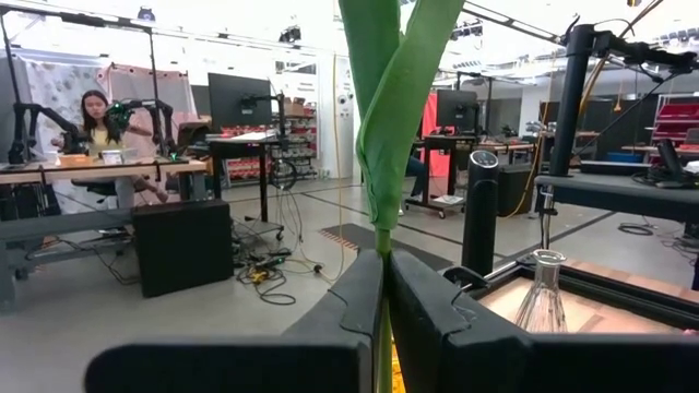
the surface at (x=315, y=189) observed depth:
554.2 centimeters
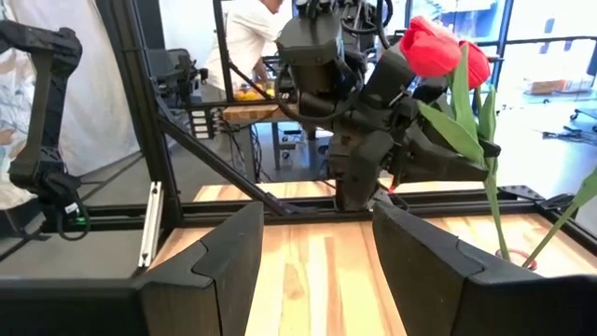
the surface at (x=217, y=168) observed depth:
57.0 centimeters
